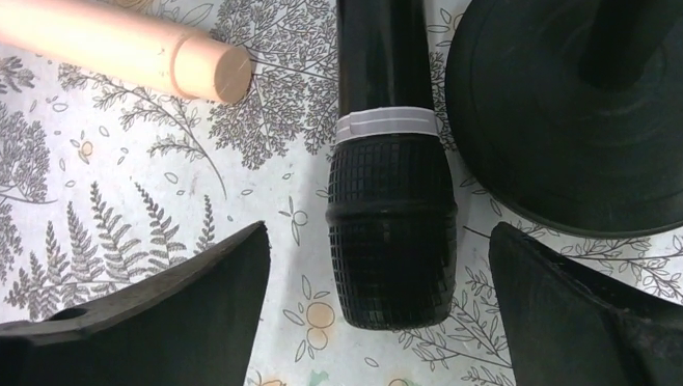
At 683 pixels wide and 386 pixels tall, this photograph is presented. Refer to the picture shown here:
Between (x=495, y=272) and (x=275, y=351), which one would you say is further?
(x=275, y=351)

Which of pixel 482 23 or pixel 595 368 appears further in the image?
pixel 482 23

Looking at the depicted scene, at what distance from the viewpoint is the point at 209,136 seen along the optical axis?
0.216 meters

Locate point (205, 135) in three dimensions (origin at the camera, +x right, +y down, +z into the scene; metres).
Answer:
(-0.064, -0.027, 0.217)

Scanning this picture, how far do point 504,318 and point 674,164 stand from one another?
70 millimetres

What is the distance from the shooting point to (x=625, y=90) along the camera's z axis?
0.429 feet

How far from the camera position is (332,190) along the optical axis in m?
0.153

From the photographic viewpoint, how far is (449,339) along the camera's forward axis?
0.555 ft

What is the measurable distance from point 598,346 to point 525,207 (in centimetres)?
8.2

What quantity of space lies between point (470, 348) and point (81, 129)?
0.733ft

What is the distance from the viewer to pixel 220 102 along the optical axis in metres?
0.195

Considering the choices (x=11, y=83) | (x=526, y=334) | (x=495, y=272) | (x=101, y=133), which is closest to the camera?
(x=526, y=334)

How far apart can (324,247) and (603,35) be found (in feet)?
0.421

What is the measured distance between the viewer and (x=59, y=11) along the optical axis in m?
0.214

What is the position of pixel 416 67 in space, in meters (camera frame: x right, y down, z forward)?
(0.026, -0.042, 0.149)

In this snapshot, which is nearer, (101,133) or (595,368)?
(595,368)

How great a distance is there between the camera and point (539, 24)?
142mm

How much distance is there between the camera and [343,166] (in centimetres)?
14.9

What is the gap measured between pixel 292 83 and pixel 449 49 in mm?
72

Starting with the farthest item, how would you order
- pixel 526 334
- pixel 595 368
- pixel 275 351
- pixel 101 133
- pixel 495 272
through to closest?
pixel 101 133, pixel 275 351, pixel 495 272, pixel 526 334, pixel 595 368

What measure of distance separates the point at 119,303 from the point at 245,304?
45 mm

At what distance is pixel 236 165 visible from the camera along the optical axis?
0.210m

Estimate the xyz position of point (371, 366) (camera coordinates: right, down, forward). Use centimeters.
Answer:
(1.2, 7.0, 18.1)
